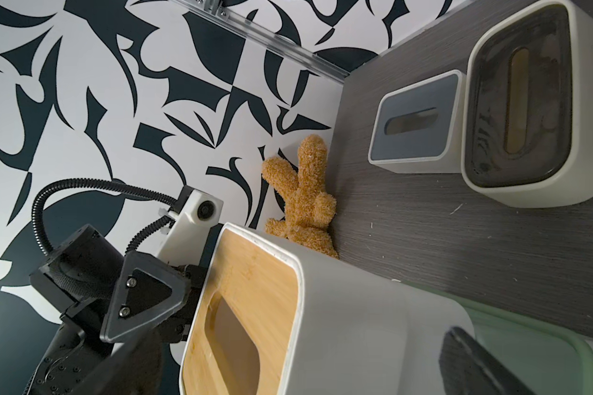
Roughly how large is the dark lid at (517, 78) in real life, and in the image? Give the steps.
True size ≈ 18.0 cm
Edges: (516, 184), (518, 21)
Apparent size = sqrt((518 - 516)^2 + (184 - 21)^2) = 163 px
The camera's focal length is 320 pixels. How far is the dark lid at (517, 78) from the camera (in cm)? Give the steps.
Depth = focal length * true size / apparent size = 320 * 18.0 / 163 = 35.3 cm
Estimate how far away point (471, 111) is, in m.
0.385
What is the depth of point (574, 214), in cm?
32.1
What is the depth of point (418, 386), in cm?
15.9
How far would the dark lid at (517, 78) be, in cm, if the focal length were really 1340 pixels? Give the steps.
Depth = focal length * true size / apparent size = 1340 * 18.0 / 163 = 148.0 cm
